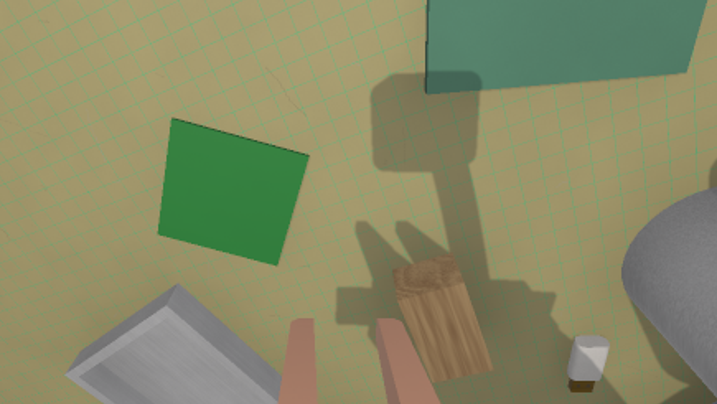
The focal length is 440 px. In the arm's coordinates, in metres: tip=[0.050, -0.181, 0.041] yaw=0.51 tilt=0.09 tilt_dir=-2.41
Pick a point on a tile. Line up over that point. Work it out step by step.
Tile: at (229, 192)
Where the gripper would land: (343, 140)
Gap right in the image ≈ -0.058 m
Gap up in the image ≈ -0.030 m
Image right, in the arm's axes = (cos(yaw), sin(yaw)) = (cos(0.51), sin(0.51)) = (0.873, 0.488)
Image up, in the arm's axes = (-sin(yaw), cos(yaw)) = (-0.488, 0.873)
Move = gap right * image right + gap up * image up = -0.058 * (0.873, 0.488) + (-0.030) * (-0.488, 0.873) = (-0.036, -0.054) m
Target = tip + move = (0.050, -0.181) + (-0.036, -0.054) = (0.014, -0.235) m
Distance to move = sqrt((-0.036)^2 + (-0.054)^2) = 0.065 m
Lined up already (within 0.02 m)? 0.065 >= 0.02, so no
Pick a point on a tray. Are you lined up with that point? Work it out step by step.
Tray: at (188, 388)
Where the gripper would land: (343, 140)
Gap right in the image ≈ -0.098 m
Gap up in the image ≈ -0.181 m
Image right, in the arm's axes = (cos(yaw), sin(yaw)) = (cos(0.51), sin(0.51)) = (0.873, 0.488)
Image up, in the arm's axes = (-sin(yaw), cos(yaw)) = (-0.488, 0.873)
Move = gap right * image right + gap up * image up = -0.098 * (0.873, 0.488) + (-0.181) * (-0.488, 0.873) = (0.003, -0.206) m
Target = tip + move = (0.050, -0.181) + (0.003, -0.206) = (0.053, -0.387) m
Distance to move = sqrt(0.003^2 + (-0.206)^2) = 0.206 m
Lined up (within 0.02 m)? 0.206 >= 0.02, so no
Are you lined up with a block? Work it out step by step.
Block: at (440, 319)
Where the gripper would land: (343, 140)
Gap right in the image ≈ 0.052 m
Gap up in the image ≈ -0.085 m
Image right, in the arm's axes = (cos(yaw), sin(yaw)) = (cos(0.51), sin(0.51)) = (0.873, 0.488)
Image up, in the arm's axes = (-sin(yaw), cos(yaw)) = (-0.488, 0.873)
Move = gap right * image right + gap up * image up = 0.052 * (0.873, 0.488) + (-0.085) * (-0.488, 0.873) = (0.087, -0.049) m
Target = tip + move = (0.050, -0.181) + (0.087, -0.049) = (0.137, -0.230) m
Distance to move = sqrt(0.087^2 + (-0.049)^2) = 0.100 m
Lined up (within 0.02 m)? 0.100 >= 0.02, so no
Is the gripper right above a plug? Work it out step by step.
Plug: at (587, 363)
Where the gripper would land: (343, 140)
Gap right in the image ≈ 0.143 m
Gap up in the image ≈ -0.127 m
Image right, in the arm's axes = (cos(yaw), sin(yaw)) = (cos(0.51), sin(0.51)) = (0.873, 0.488)
Image up, in the arm's axes = (-sin(yaw), cos(yaw)) = (-0.488, 0.873)
Move = gap right * image right + gap up * image up = 0.143 * (0.873, 0.488) + (-0.127) * (-0.488, 0.873) = (0.187, -0.041) m
Target = tip + move = (0.050, -0.181) + (0.187, -0.041) = (0.237, -0.222) m
Distance to move = sqrt(0.187^2 + (-0.041)^2) = 0.191 m
Lined up (within 0.02 m)? 0.191 >= 0.02, so no
